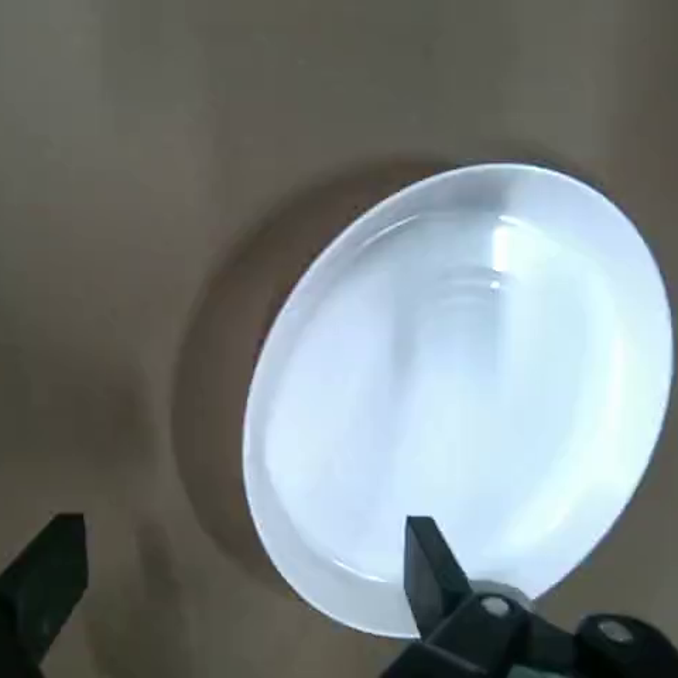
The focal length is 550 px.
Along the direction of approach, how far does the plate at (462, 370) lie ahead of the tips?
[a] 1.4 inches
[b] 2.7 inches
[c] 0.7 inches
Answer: b
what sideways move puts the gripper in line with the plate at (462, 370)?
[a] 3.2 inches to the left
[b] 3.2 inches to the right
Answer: b
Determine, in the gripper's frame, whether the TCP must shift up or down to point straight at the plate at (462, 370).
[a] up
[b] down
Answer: a
